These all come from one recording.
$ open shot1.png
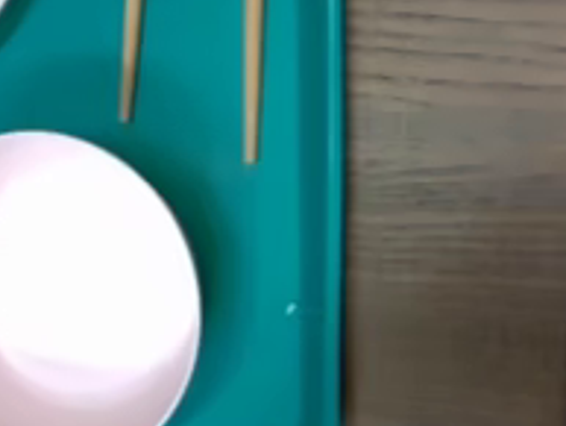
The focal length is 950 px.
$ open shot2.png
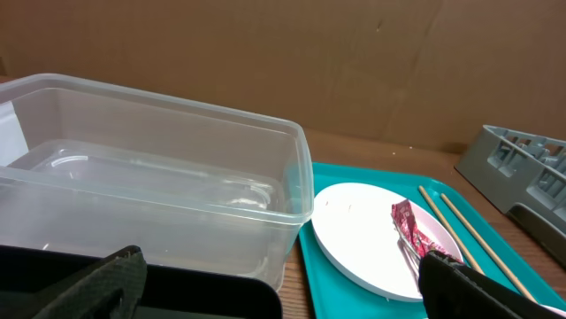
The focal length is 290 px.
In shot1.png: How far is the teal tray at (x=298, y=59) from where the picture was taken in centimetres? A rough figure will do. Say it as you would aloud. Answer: Thirty-five centimetres
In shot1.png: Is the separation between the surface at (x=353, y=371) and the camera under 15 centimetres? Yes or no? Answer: No
